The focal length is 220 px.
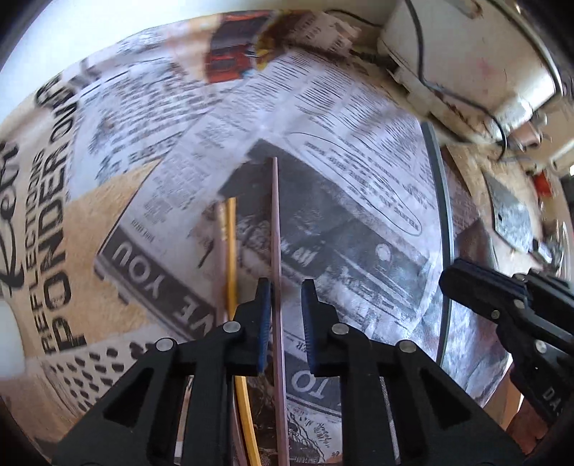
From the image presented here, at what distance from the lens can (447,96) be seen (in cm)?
16.5

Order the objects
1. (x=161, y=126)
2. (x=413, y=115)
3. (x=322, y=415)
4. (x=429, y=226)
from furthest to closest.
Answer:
(x=413, y=115) > (x=429, y=226) > (x=161, y=126) > (x=322, y=415)

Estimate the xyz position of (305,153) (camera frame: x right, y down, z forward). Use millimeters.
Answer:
(13, -57, 156)

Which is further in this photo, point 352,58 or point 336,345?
point 352,58

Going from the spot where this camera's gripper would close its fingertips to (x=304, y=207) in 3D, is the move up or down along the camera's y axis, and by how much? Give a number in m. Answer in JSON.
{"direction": "up", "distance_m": 0.050}

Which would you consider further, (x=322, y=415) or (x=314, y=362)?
(x=322, y=415)

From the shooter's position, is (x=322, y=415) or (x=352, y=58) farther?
(x=352, y=58)

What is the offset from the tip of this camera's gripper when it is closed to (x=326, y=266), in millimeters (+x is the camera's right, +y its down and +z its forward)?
(25, -13, 6)

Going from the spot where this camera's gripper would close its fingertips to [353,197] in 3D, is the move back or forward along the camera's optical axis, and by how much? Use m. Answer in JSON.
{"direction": "forward", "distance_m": 0.023}

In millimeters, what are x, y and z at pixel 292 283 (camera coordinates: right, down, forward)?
(3, 31, 129)

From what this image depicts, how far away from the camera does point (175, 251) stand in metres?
0.121

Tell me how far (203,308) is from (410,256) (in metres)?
0.150

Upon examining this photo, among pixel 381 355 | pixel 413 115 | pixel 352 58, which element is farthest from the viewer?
pixel 352 58

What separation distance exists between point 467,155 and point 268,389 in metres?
0.309

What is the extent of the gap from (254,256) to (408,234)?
120mm

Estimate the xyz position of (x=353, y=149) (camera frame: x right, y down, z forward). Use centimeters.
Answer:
(5.5, -6.8, 16.9)

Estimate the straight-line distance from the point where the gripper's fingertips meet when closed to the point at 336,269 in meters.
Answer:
0.034

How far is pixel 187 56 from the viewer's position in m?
0.173

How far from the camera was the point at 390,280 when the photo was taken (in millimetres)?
143

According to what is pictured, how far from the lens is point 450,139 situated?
21.3cm

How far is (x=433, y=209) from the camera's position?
6.74 inches

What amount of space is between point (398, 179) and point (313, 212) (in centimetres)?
9.0

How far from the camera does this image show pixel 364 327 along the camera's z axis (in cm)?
13.0

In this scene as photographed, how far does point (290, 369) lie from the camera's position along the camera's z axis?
0.115 m

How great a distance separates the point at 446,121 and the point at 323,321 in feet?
0.909

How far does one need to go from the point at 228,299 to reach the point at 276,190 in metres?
0.073

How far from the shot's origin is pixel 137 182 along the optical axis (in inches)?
5.01
